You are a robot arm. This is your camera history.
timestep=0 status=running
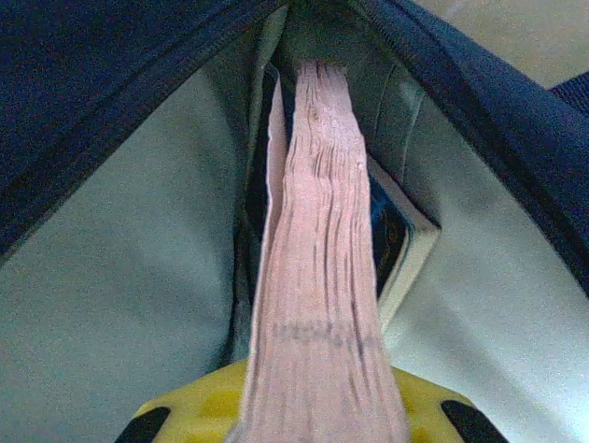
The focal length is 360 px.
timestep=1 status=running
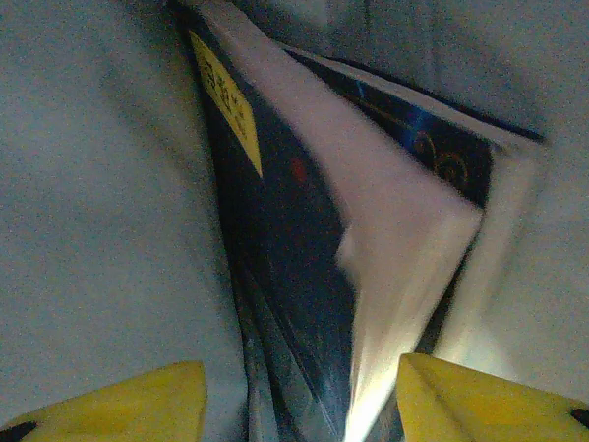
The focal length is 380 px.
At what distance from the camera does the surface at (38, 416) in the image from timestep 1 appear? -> 2.6 inches or so.
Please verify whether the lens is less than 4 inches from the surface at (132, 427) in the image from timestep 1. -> Yes.
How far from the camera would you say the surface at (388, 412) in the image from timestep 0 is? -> It's 2.3 inches away.
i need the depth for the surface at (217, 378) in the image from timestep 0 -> About 2.9 inches.
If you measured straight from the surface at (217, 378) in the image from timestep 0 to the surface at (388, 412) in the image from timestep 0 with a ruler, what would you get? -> Best guess: 1.4 inches.
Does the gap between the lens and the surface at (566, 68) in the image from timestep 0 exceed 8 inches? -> No.
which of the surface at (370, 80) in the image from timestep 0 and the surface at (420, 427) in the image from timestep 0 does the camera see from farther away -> The surface at (370, 80) in the image from timestep 0, it's more distant.
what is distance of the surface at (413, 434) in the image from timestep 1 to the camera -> I'd estimate 3.2 inches.
